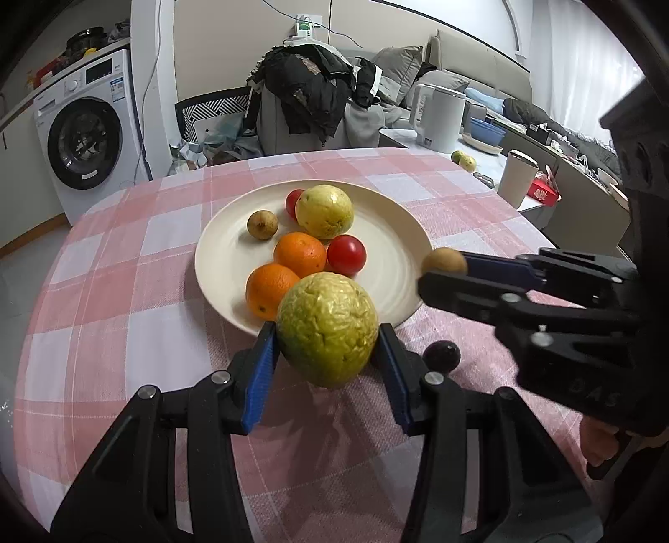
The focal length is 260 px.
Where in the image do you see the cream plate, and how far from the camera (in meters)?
(402, 259), 0.256 meters

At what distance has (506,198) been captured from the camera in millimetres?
597

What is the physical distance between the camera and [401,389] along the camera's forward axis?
0.236ft

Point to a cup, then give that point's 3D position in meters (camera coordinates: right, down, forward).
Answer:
(517, 179), at (0.524, -0.230, 0.542)

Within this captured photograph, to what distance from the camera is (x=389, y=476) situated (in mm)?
118

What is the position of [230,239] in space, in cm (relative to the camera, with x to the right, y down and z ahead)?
(-10.5, -2.5, 26.4)

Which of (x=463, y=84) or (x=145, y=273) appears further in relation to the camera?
(x=463, y=84)

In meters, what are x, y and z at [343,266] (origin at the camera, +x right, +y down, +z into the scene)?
(0.014, 0.003, 0.226)

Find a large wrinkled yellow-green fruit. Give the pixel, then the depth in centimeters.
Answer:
(327, 329), 10.5 centimeters

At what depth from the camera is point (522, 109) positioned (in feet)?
4.873

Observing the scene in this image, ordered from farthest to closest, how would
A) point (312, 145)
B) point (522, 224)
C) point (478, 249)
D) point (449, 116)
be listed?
point (312, 145)
point (449, 116)
point (522, 224)
point (478, 249)

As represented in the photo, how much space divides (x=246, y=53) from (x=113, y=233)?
5.407 feet

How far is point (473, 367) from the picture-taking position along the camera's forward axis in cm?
17.4

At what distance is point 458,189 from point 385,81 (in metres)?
1.418

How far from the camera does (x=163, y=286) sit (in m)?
0.220

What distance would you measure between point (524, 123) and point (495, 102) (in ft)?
1.172

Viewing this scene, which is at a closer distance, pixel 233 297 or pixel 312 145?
pixel 233 297

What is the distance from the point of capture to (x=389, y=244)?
273 millimetres

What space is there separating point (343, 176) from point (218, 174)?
21.1 cm

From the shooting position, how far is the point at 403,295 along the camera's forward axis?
21.8 cm
